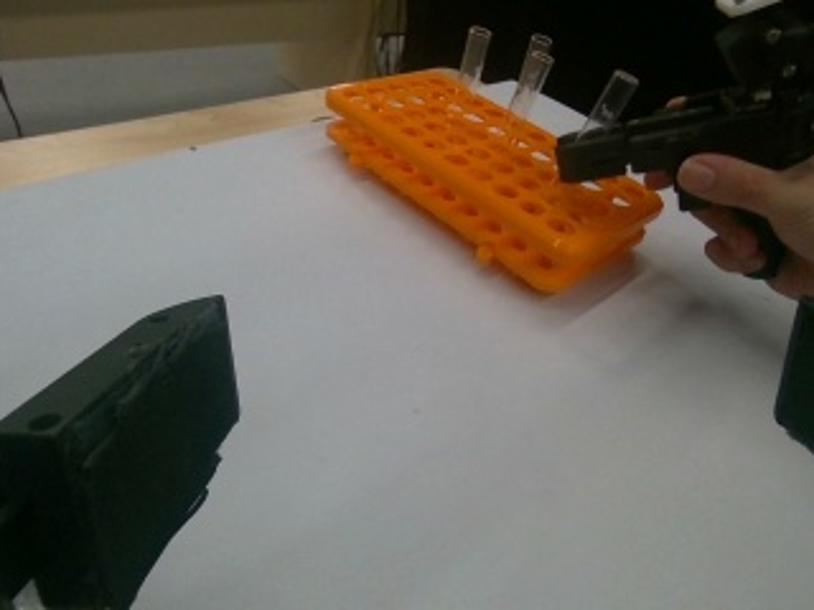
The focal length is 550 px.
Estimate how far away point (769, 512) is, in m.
0.26
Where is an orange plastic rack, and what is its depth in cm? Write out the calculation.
Position in the image: (464, 158)
Opposite edges: (328, 92), (621, 255)
Apparent size = √((621 - 328)² + (255 - 92)²) = 335 px
Physical size ≈ 24.9 cm
Distance from the camera = focal length · physical size / apparent size = 550 · 24.9 / 335 = 40.9 cm
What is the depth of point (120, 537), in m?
0.06
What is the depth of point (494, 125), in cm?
43.2
